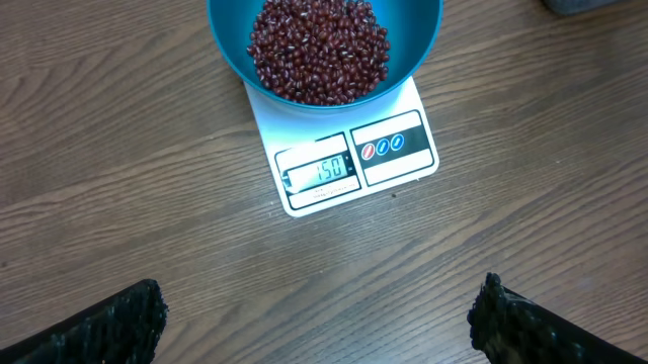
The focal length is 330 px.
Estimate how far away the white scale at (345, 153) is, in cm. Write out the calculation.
Real size ≈ 15.1 cm
Edges: (266, 152), (422, 105)
Size in the image = √((422 − 266)² + (152 − 105)²) = 163 px
Distance from the camera = focal length × real size ÷ size in the image = 330 × 15.1 ÷ 163 = 30.6 cm
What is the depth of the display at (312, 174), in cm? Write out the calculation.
Real size ≈ 5.2 cm
Edges: (291, 182), (345, 164)
Size in the image = √((345 − 291)² + (182 − 164)²) = 57 px
Distance from the camera = focal length × real size ÷ size in the image = 330 × 5.2 ÷ 57 = 30.1 cm
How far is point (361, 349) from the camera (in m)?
0.30
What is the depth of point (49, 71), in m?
0.33
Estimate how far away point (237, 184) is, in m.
0.32
